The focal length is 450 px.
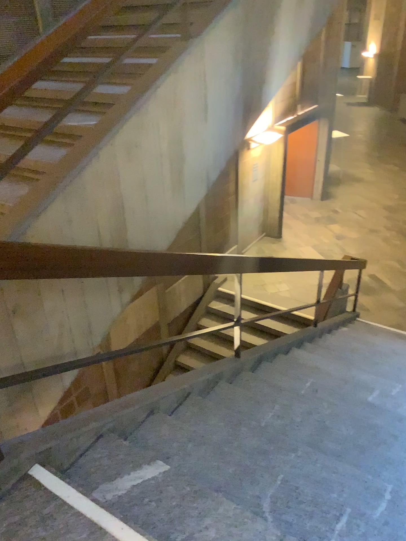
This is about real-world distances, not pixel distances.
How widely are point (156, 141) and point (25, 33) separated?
8.58 feet

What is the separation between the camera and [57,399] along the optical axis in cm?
201

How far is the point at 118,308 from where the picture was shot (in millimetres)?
2219

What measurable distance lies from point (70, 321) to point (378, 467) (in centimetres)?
169

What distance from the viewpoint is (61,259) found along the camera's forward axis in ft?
5.12

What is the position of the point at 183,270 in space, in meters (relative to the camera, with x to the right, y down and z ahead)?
(-0.09, 0.03, 2.24)

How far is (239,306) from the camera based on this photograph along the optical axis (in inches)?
141

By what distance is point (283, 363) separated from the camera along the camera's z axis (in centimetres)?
367

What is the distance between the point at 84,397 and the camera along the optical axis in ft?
6.91

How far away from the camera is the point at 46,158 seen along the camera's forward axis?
8.83 ft

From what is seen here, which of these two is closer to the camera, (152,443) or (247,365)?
(152,443)

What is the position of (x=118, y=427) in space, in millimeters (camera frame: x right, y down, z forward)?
(-382, 741, 2047)

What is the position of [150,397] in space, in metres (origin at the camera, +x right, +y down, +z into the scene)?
(-0.27, 0.68, 2.30)

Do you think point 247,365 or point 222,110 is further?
point 247,365

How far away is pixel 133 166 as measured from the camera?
2.08 m

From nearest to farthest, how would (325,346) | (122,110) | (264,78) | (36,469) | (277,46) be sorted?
1. (36,469)
2. (122,110)
3. (264,78)
4. (277,46)
5. (325,346)

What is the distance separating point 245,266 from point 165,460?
1.25 m

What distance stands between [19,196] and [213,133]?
1.21 m

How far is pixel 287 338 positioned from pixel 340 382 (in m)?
0.89

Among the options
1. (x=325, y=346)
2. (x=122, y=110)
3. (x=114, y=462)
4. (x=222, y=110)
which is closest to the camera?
(x=114, y=462)

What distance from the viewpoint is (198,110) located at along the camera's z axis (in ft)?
7.92

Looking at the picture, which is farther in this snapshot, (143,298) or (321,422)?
(321,422)

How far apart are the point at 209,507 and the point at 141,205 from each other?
4.41ft
